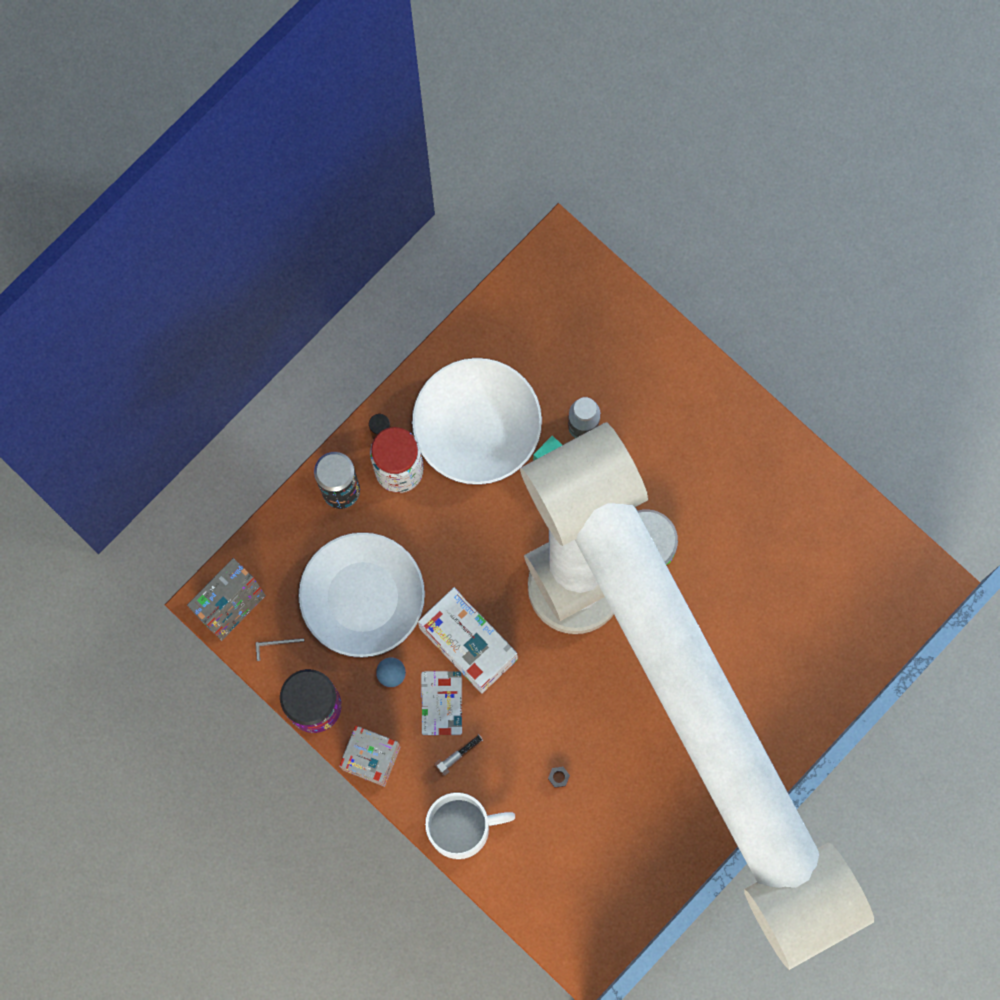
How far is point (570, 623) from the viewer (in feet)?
10.771

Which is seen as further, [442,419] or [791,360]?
[791,360]

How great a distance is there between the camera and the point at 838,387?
13.402ft

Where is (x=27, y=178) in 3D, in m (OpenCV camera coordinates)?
(-0.808, -0.550, 4.168)

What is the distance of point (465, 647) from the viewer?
10.626 ft

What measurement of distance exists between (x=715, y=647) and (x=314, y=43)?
0.968 m

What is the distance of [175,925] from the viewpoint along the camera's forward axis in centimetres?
392.4

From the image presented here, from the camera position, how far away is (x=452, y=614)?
3247 mm

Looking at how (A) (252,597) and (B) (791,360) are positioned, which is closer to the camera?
(A) (252,597)

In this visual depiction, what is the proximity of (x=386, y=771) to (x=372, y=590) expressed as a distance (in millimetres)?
261

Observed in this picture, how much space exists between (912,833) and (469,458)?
109.5 centimetres

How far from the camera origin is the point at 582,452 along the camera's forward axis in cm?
263.6

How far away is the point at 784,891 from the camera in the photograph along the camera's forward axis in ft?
8.616

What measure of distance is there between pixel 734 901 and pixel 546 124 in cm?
134.9

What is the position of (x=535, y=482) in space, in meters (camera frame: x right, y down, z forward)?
(0.038, -0.019, 2.628)

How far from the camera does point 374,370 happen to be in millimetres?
4098

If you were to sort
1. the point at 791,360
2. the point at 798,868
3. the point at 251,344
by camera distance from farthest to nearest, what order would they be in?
1. the point at 791,360
2. the point at 251,344
3. the point at 798,868
